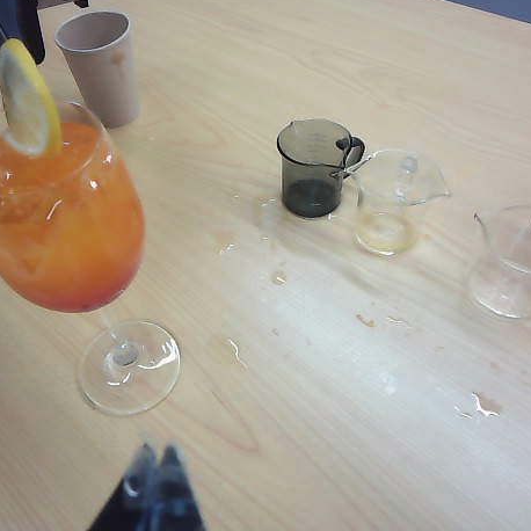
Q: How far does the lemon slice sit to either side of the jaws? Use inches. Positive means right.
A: -3
